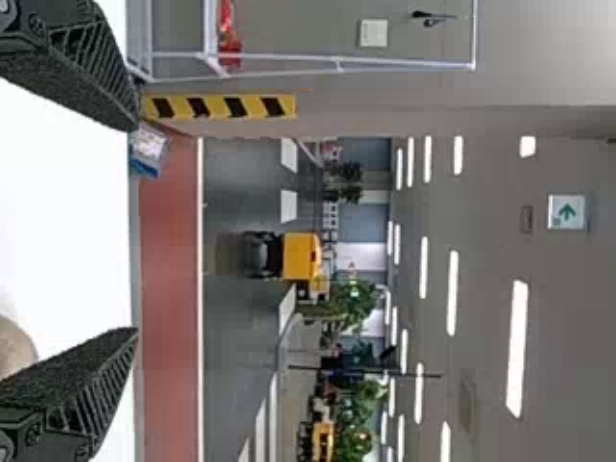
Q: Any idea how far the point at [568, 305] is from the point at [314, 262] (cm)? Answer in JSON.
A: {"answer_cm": 253}
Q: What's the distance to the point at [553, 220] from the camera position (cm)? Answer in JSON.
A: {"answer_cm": 279}
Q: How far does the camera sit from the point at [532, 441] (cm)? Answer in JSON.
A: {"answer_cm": 355}
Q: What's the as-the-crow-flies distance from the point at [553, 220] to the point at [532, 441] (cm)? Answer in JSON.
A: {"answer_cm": 203}
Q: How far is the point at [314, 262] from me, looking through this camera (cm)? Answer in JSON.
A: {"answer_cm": 479}
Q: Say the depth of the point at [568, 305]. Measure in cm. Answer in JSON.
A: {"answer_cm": 303}
